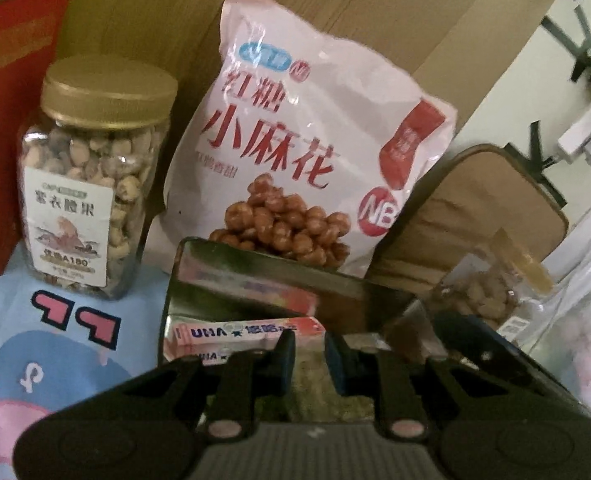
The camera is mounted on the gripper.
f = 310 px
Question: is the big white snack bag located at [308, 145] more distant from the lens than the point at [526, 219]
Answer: no

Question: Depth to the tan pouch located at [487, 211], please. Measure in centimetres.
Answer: ~34.1 cm

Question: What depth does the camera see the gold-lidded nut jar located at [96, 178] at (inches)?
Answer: ~5.6 in

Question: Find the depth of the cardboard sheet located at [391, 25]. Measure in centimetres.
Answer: ~20.5 cm

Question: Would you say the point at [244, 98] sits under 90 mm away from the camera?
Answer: no

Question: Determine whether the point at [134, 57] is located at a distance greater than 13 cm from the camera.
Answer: yes

